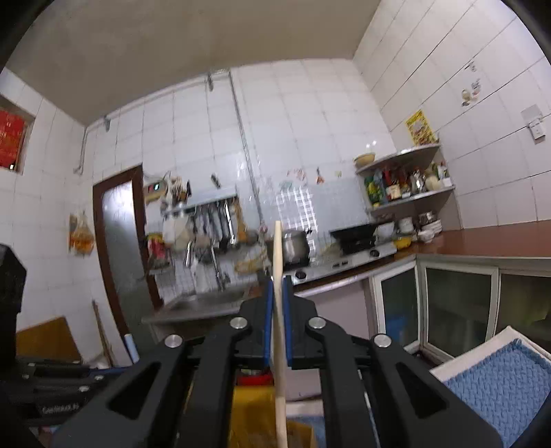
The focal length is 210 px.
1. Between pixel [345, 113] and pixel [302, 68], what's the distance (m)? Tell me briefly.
My estimate is 0.67m.
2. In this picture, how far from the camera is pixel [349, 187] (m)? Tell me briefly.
Approximately 1.60m.
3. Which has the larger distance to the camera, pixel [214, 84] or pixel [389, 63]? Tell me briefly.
Probably pixel [214, 84].
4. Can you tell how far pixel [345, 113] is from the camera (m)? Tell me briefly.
I'd estimate 1.66m.
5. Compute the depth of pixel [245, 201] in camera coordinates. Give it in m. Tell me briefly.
It's about 1.53m away.
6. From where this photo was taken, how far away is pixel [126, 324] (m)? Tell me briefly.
1.44m.
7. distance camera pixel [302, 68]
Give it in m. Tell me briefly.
Maybe 1.69m.
